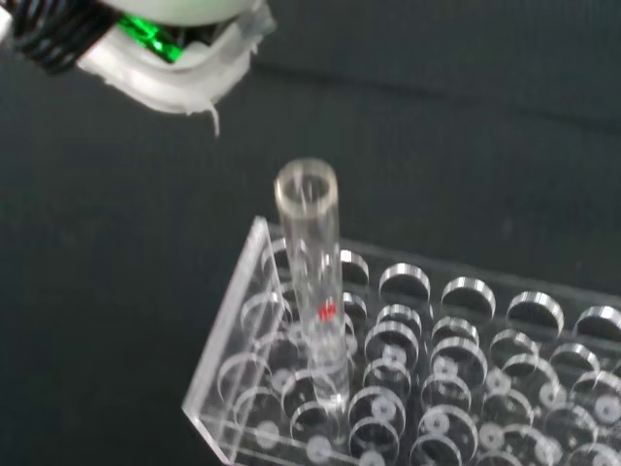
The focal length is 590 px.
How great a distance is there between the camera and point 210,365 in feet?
0.692

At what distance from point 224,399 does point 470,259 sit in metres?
0.149

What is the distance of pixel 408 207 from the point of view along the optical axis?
12.87 inches

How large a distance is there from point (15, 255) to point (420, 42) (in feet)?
0.918

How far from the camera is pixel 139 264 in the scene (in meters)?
0.316

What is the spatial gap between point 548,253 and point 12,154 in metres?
0.312

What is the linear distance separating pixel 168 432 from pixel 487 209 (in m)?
0.198

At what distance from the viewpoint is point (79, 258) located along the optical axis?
0.320 m

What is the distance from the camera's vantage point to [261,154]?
351mm

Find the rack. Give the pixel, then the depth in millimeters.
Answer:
(426,378), 268 millimeters

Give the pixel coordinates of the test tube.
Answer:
(315, 291)

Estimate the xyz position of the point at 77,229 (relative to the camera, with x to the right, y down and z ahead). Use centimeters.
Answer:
(-13.0, -0.2, 33.0)

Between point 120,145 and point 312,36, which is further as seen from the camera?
point 312,36

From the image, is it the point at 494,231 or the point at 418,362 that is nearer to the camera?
the point at 418,362

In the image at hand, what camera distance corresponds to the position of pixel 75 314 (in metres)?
0.303

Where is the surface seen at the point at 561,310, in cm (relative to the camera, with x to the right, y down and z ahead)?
(9.2, 2.8, 22.1)

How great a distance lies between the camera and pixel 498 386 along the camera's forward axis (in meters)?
0.265

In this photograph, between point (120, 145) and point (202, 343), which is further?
point (120, 145)

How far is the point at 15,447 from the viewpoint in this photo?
27.1 cm
